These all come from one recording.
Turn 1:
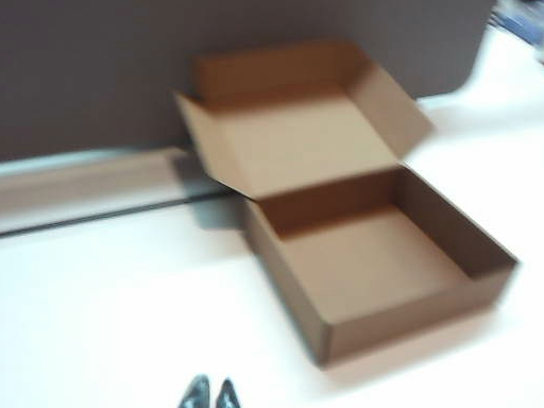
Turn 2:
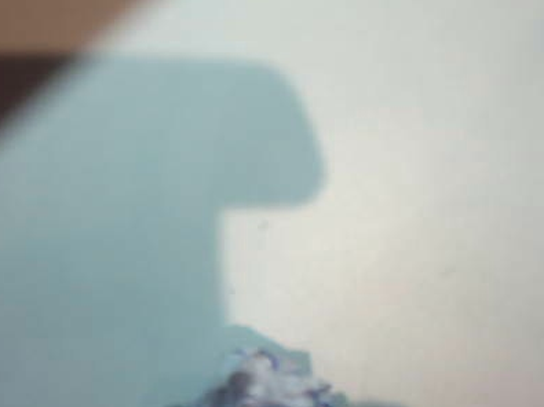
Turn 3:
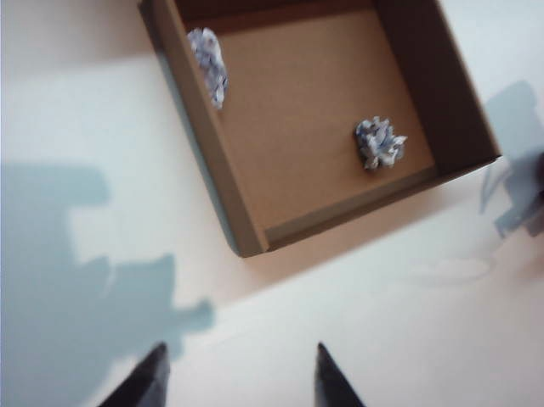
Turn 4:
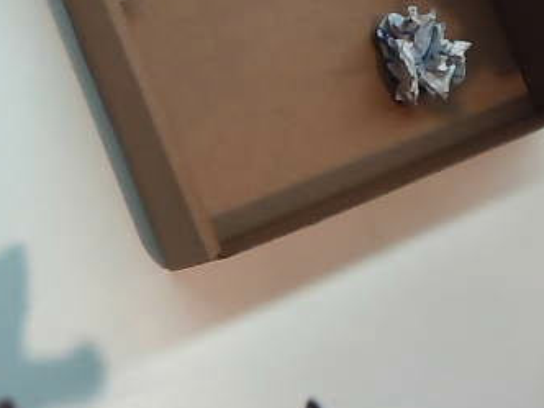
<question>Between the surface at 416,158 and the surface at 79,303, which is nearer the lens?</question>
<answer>the surface at 79,303</answer>
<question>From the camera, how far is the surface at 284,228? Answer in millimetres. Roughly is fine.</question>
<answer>approx. 283 mm</answer>
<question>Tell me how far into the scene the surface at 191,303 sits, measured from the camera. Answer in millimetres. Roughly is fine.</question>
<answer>approx. 298 mm</answer>
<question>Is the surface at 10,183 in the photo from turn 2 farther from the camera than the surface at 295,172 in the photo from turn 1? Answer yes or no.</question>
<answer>no</answer>
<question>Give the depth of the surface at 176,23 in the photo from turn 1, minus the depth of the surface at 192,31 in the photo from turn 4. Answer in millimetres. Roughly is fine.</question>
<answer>304 mm</answer>
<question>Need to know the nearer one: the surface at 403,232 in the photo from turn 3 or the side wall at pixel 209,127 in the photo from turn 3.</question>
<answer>the side wall at pixel 209,127 in the photo from turn 3</answer>
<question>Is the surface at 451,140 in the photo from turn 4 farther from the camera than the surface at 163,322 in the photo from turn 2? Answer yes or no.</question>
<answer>yes</answer>
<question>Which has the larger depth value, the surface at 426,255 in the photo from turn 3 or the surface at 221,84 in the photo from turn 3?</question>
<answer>the surface at 426,255 in the photo from turn 3</answer>
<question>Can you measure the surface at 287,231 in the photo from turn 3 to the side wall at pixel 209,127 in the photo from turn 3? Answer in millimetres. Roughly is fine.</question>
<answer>approx. 103 mm</answer>
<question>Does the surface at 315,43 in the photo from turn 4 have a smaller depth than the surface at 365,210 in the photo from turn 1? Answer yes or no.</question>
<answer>yes</answer>
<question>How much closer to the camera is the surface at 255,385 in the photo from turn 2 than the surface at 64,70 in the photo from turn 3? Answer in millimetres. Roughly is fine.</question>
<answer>163 mm</answer>
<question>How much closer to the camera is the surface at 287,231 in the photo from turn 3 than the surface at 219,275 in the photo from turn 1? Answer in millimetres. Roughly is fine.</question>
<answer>225 mm</answer>
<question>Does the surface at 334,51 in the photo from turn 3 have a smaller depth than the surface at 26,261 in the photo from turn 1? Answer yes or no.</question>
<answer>yes</answer>
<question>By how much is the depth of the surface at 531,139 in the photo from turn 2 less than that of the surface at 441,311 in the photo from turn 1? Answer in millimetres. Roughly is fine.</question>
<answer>347 mm</answer>
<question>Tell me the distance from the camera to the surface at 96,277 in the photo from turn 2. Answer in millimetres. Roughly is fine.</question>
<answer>approx. 109 mm</answer>
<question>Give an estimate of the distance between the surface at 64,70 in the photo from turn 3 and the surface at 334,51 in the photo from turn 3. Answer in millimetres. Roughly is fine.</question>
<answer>approx. 214 mm</answer>
